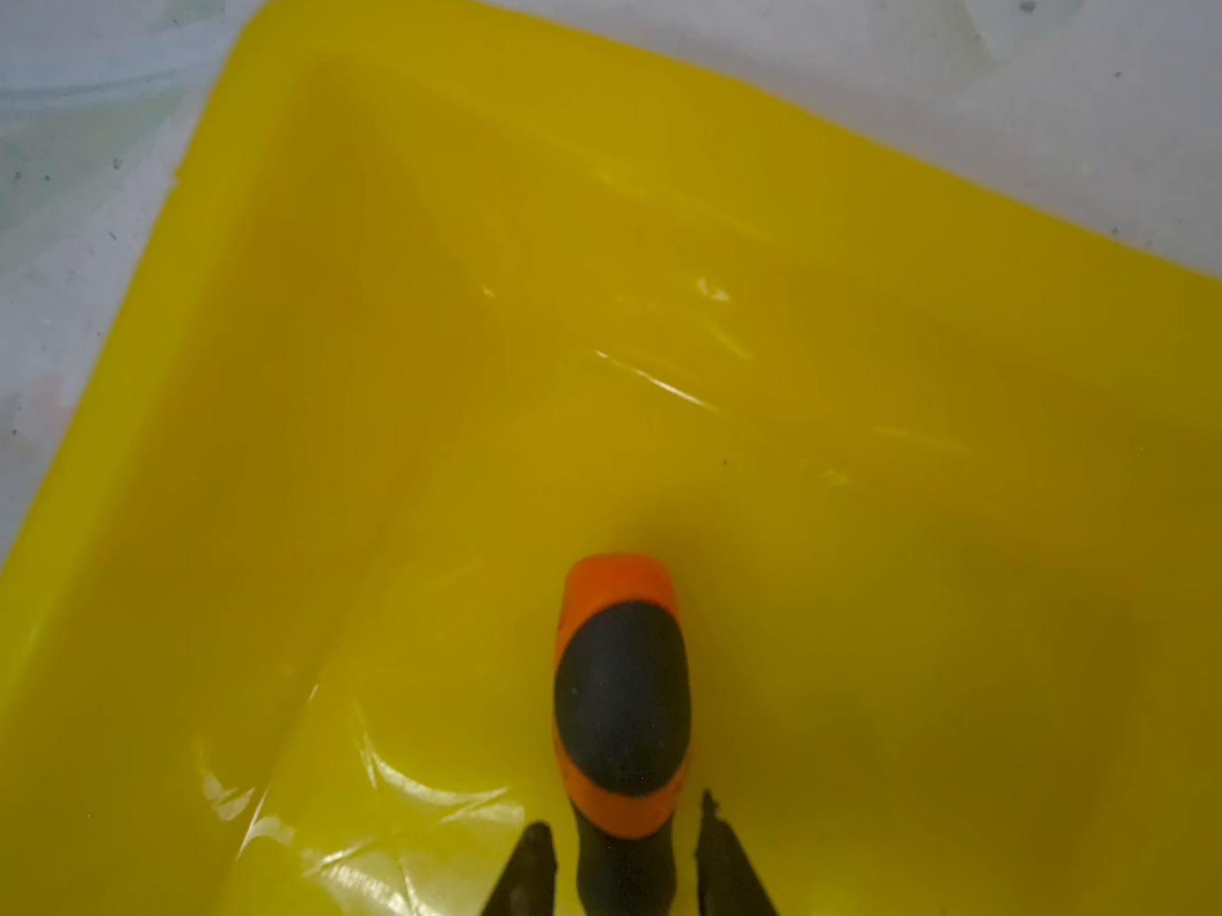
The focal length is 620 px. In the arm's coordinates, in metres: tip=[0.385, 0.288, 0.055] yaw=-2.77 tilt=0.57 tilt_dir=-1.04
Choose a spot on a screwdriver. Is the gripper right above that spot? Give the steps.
Screwdriver: pixel (620, 694)
Spot straight below the gripper: (621, 841)
Error right in the image ≈ 0.001 m
Error up in the image ≈ 0.022 m
Image right, in the arm's axes = (cos(yaw), sin(yaw)) = (cos(-2.77), sin(-2.77)) = (-0.932, -0.363)
Image up, in the arm's axes = (-sin(yaw), cos(yaw)) = (0.363, -0.932)
Move = error right * image right + error up * image up = 0.001 * (-0.932, -0.363) + 0.022 * (0.363, -0.932) = (0.007, -0.021) m
Goal = tip + move = (0.385, 0.288) + (0.007, -0.021) = (0.392, 0.267) m
Length of the move = sqrt(0.007^2 + (-0.021)^2) = 0.022 m
Lined up (within 0.02 m)? 0.022 >= 0.02, so no
